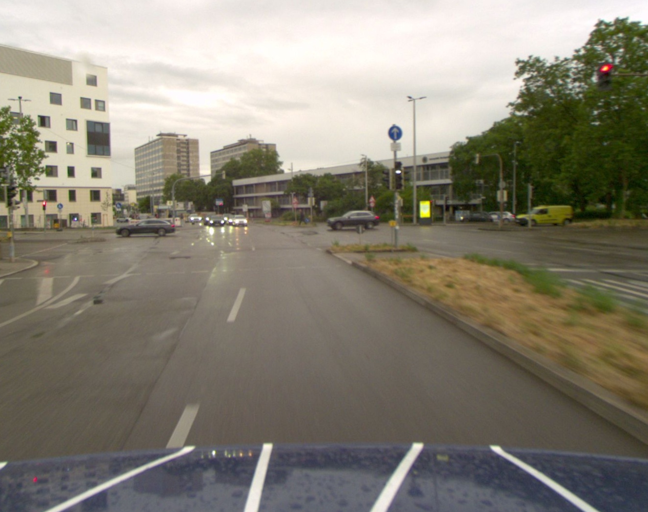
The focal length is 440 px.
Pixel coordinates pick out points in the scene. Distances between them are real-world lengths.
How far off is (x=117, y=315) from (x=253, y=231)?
3181 centimetres

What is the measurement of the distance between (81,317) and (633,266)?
51.3ft

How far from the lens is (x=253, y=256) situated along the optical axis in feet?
58.4

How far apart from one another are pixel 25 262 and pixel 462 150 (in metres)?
58.1

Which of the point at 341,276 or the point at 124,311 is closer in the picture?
the point at 124,311

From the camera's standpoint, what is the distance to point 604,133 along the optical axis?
32.1 metres

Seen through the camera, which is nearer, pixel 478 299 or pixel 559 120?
pixel 478 299

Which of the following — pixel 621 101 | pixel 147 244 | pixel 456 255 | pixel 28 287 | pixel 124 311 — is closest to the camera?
pixel 124 311

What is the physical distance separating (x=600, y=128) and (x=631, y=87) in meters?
3.44

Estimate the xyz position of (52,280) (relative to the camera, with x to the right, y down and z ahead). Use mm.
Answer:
(-7955, 722, 12097)

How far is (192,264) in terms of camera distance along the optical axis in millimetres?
15195

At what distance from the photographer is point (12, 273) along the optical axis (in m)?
13.4

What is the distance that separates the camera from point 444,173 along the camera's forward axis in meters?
77.2

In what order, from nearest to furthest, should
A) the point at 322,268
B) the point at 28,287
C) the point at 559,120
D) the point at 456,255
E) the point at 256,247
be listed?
the point at 28,287
the point at 322,268
the point at 456,255
the point at 256,247
the point at 559,120

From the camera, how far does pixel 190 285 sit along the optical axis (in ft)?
35.4

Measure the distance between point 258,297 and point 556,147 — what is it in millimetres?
33835

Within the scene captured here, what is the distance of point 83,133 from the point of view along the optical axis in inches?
2571

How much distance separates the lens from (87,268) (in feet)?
48.6

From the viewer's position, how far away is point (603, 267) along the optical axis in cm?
1489

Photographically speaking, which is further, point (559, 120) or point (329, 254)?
point (559, 120)

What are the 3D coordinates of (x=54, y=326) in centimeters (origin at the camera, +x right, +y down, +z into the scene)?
(-454, 119, 702)

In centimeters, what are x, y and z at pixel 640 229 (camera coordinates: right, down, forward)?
(2238, -210, 3524)

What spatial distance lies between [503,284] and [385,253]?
7985mm
